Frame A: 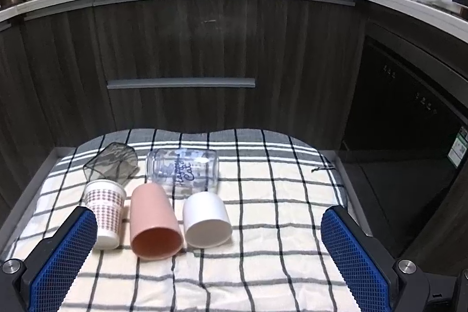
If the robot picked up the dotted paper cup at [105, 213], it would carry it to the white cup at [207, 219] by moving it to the right in the frame.
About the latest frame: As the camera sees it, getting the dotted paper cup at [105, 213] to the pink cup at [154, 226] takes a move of 8.2 cm to the right, 0.1 cm down and 3.7 cm back.
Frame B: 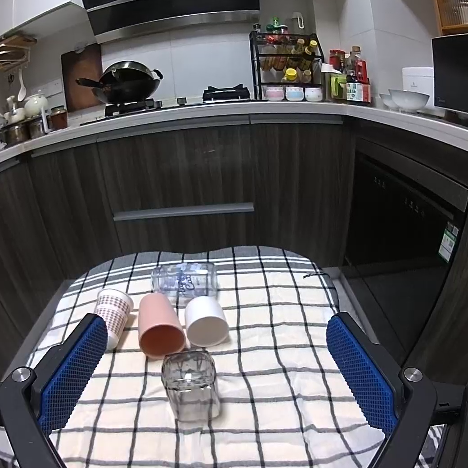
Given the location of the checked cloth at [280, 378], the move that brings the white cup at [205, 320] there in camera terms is 11.0 cm to the right, 8.0 cm down and 4.7 cm back.
